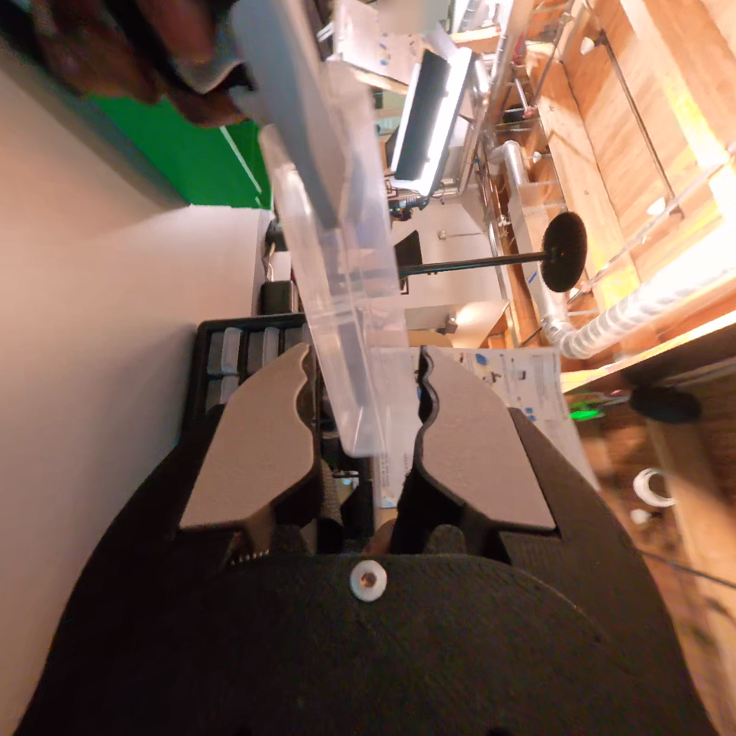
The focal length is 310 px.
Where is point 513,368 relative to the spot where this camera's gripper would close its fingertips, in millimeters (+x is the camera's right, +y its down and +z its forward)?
(294, 9, 478)

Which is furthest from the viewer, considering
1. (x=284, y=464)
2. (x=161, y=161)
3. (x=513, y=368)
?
(x=513, y=368)

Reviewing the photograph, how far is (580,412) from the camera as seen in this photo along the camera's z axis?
326.2 centimetres

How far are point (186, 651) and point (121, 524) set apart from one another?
3.2 cm

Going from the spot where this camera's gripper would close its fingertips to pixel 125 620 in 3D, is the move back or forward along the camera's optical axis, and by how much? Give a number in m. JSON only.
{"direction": "back", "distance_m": 0.096}

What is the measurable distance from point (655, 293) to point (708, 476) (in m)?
1.703

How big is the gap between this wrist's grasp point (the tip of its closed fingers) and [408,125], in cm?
79.2

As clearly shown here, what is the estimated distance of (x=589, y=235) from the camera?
10.508ft

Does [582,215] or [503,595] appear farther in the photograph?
[582,215]

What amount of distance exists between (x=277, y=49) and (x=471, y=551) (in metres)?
0.129

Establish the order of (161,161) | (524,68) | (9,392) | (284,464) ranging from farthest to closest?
(524,68), (161,161), (9,392), (284,464)

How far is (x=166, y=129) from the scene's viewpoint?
0.940 feet

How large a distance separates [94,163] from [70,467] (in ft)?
0.827

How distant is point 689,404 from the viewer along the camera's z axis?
2243mm

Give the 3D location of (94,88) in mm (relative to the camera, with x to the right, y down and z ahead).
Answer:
(-131, -134, 148)

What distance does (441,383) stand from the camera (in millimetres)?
103

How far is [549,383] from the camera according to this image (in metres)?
0.624

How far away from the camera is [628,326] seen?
2.251 m

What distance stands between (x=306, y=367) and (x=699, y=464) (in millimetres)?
3679

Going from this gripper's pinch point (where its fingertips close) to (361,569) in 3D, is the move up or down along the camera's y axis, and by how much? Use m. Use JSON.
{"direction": "down", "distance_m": 0.042}

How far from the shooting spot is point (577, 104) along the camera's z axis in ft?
12.248

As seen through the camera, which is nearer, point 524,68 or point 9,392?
point 9,392

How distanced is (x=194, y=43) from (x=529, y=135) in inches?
238.25

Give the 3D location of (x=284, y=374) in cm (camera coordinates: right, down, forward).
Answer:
(-2.9, 0.2, 10.5)

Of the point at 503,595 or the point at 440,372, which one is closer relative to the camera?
the point at 503,595

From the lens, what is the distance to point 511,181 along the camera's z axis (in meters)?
3.908

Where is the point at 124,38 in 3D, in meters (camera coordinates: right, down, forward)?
(-0.085, -0.114, 0.107)
